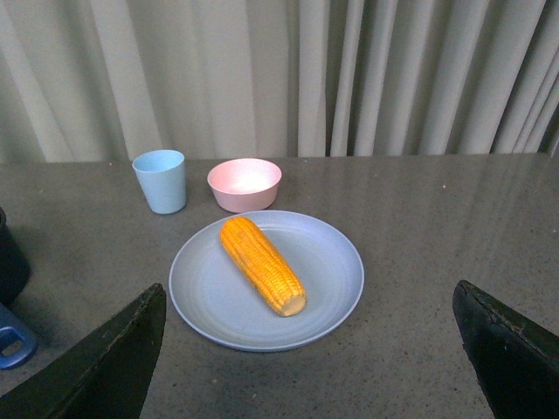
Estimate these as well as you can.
I need to know: is the spot at pixel (377, 324) over 90cm from the camera? Reply YES or NO. -> NO
Order the spot at pixel (370, 113) and the spot at pixel (492, 239) by distance to the camera: which is closest? -> The spot at pixel (492, 239)
How far are the spot at pixel (377, 324) and the spot at pixel (465, 190) from each other? -> 36.1cm
How far from the camera would you say the spot at pixel (308, 205) is? -> 56.7cm
Quick one: depth of the spot at pixel (465, 190)? -> 60.7cm
Judging from the image, how far is the spot at pixel (492, 239) from the spot at pixel (370, 113)? -> 31.9cm
How far is the spot at pixel (452, 148) from where the picture was taken? -> 74.6cm
Does the gap between the lens and the spot at pixel (208, 326) exceed 10cm? Reply YES or NO. -> YES
